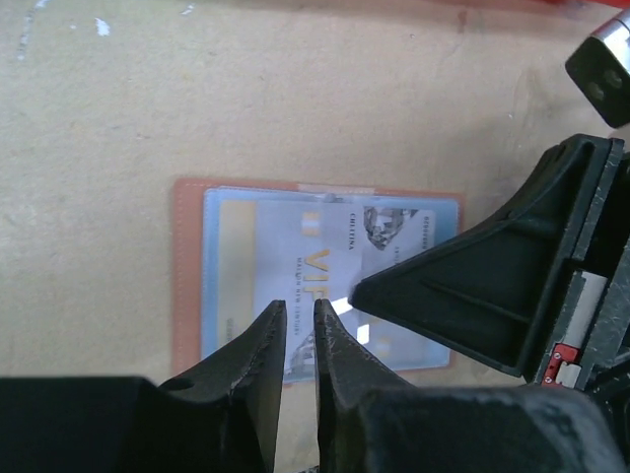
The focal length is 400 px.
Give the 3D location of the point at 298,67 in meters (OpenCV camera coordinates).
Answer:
(-0.008, -0.084, 0.196)

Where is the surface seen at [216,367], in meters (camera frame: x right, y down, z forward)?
(-0.020, 0.027, 0.082)

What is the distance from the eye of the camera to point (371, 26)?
0.21m

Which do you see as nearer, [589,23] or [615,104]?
[615,104]

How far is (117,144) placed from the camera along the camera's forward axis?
17.2 centimetres

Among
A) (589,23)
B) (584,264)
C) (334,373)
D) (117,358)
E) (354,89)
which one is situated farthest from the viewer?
(589,23)

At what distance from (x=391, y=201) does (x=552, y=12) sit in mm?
167

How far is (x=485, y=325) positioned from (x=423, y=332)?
2.7 cm

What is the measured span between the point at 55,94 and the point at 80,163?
1.14 inches

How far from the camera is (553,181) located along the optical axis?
6.01 inches

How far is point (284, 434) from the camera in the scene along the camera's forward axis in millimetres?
206

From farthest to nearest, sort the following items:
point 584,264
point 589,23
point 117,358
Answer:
point 589,23 > point 117,358 > point 584,264

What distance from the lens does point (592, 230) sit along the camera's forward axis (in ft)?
0.48

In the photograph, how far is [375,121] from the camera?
8.32 inches

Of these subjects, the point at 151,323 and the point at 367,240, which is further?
the point at 367,240

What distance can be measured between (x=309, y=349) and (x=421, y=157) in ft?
0.40

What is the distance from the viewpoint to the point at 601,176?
0.14 metres

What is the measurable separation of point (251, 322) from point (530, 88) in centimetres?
22.0

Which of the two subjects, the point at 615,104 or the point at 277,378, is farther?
the point at 615,104

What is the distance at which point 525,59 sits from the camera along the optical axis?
241 millimetres

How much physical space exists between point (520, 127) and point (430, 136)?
0.07 meters

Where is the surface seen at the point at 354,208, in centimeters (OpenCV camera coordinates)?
(2.1, -1.5, 20.9)

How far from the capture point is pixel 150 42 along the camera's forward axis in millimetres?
174
